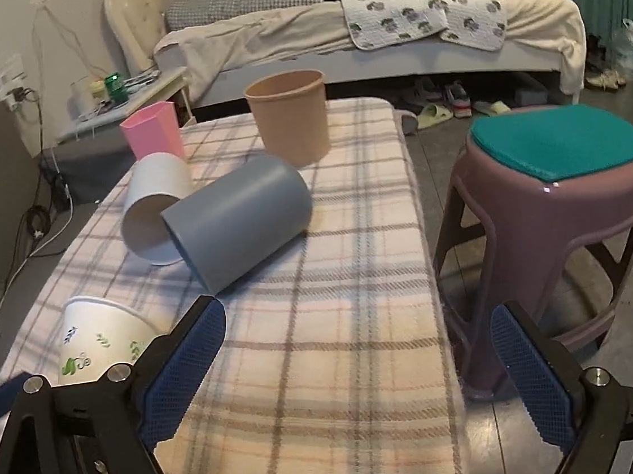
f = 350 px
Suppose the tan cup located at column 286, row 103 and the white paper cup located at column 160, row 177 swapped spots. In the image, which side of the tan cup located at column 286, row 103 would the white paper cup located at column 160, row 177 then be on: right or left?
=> right
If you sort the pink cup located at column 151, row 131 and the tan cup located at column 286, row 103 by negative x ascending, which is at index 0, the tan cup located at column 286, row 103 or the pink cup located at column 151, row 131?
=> the tan cup
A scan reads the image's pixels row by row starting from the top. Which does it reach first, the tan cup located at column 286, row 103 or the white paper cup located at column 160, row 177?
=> the tan cup
